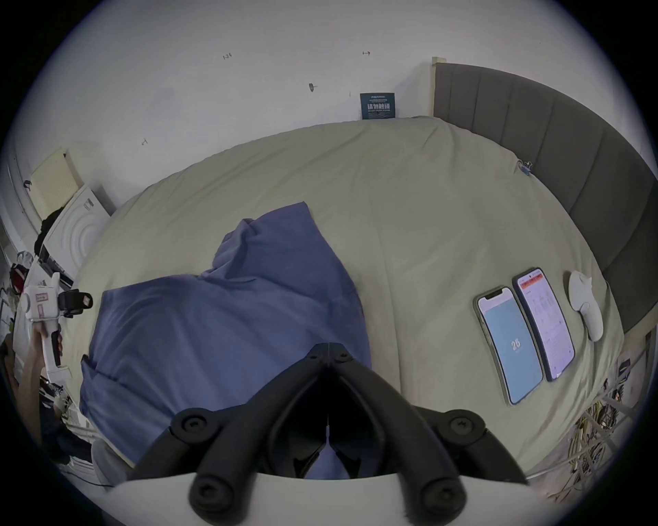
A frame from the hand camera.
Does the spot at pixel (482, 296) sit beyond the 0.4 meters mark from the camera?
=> No
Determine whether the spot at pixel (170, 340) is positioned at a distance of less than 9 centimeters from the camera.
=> No
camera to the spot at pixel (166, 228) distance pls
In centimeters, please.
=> 37.9 centimeters
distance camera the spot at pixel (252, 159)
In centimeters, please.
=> 52.8 centimeters
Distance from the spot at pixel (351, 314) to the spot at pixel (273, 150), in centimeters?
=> 57.6 centimeters
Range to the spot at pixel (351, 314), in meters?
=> 0.206 meters
